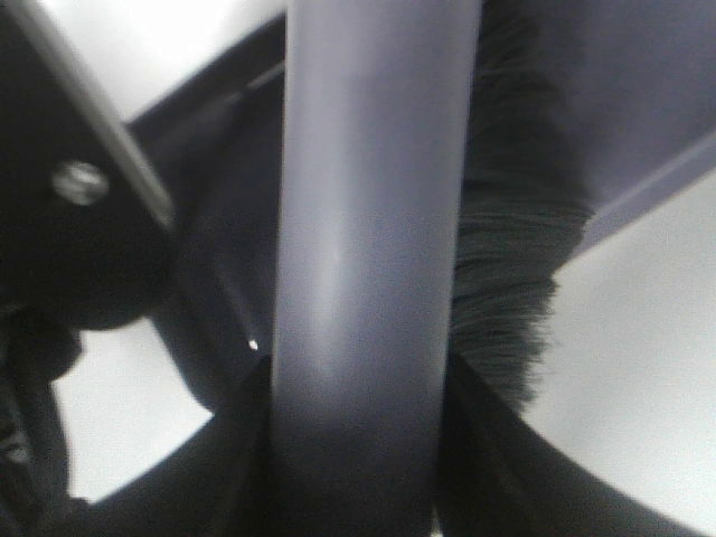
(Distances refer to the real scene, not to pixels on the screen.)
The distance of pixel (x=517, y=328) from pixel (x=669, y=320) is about 42 mm.
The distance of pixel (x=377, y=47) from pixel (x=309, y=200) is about 25 mm.
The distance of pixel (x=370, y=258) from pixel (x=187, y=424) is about 169 mm.
